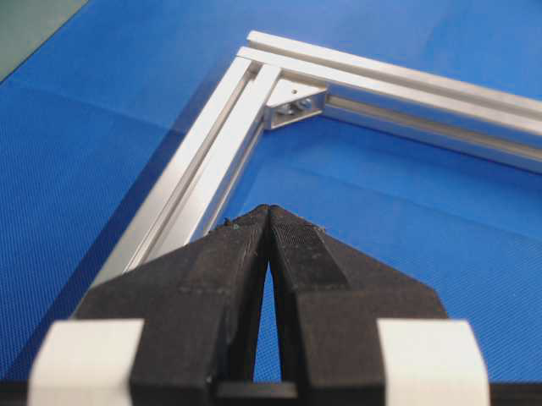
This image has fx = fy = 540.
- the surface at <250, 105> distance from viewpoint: 27.1 centimetres
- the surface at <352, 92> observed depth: 28.2 centimetres
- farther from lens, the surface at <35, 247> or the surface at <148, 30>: The surface at <148, 30>
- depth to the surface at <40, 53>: 33.3 centimetres
